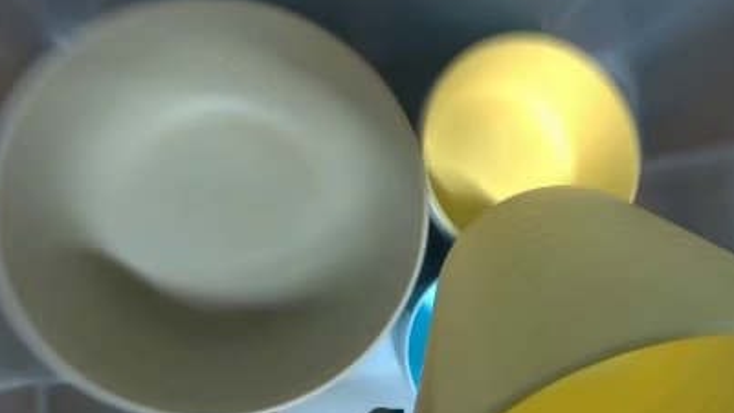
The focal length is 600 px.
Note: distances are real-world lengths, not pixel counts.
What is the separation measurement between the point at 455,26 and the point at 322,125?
0.099 m

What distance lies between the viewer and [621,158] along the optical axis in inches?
12.27

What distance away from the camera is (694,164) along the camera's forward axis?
32.8cm

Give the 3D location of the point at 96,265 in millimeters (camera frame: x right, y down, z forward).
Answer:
(-120, 26, 270)

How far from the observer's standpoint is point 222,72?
0.281 metres

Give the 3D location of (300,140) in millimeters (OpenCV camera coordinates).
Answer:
(-34, -33, 308)

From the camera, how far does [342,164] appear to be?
303 millimetres

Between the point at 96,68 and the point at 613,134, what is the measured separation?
0.251 m

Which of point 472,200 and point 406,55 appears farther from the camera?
point 406,55

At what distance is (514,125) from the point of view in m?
0.335

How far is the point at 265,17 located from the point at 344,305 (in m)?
0.133

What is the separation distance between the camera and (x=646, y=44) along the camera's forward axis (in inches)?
13.67

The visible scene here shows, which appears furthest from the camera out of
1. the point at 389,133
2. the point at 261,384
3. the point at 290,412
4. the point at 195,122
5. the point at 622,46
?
the point at 622,46

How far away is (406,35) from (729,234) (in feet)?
0.669

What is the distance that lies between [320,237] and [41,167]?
13.0 centimetres

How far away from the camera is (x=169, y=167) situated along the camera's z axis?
0.299 metres

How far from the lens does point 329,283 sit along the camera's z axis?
29.6 centimetres

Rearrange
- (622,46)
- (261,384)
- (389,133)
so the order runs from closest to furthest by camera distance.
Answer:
(261,384), (389,133), (622,46)

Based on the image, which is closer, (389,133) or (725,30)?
(389,133)

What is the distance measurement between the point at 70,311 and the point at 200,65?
0.389 feet

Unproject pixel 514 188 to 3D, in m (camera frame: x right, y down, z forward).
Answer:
(0.085, -0.010, 0.340)

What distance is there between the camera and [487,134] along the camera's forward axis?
0.332 meters

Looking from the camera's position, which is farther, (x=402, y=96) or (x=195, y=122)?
(x=402, y=96)
